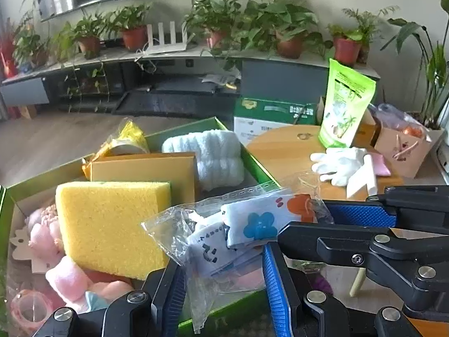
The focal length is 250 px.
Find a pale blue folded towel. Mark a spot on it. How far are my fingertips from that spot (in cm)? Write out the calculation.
Where the fingertips would meet: pixel (229, 249), depth ≈ 13.1 cm
Pale blue folded towel: pixel (215, 157), depth ≈ 24.0 cm
Ahead = object depth − fingertip depth = 24.0 − 13.1 = 10.9 cm
Right of the fingertips ≈ -1.3 cm
Down from the fingertips ≈ -5.9 cm
Straight-line distance = √(ahead² + right² + down²) = √(10.9² + (-1.3)² + (-5.9)²) = 12.5 cm
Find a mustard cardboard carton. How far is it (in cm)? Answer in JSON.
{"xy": [149, 170], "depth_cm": 20.1}
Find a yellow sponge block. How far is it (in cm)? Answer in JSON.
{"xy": [112, 223], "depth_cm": 16.0}
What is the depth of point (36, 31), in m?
1.29
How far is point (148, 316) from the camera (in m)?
0.07
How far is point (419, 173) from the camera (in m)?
1.11
